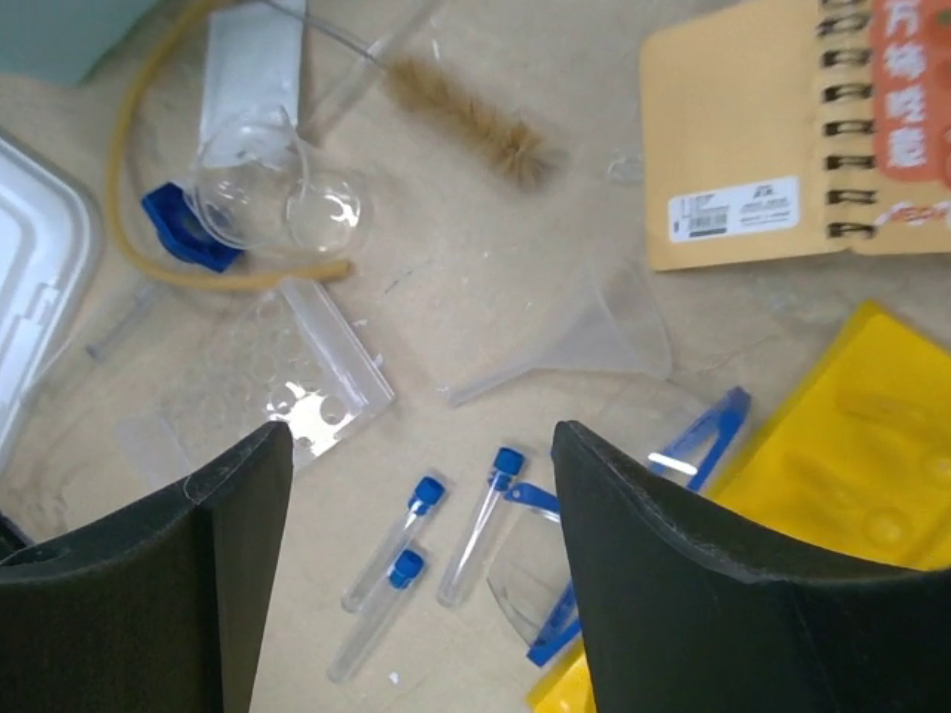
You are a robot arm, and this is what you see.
How should I move, left or right, to get my gripper in line with the brown notebook? right
Would lining up on the yellow rubber hose mean heading right? nope
Project the fingertip-to-brown notebook vector onto the approach axis: how long is it? Round it. Spell it out. five inches
How far would the fingers have to move in a straight line to touch the blue cap @ (x=409, y=563)? Round it. Spell it out. seven inches
How far forward until the jaws are level with the yellow rubber hose? Round it. Spell it out. six inches
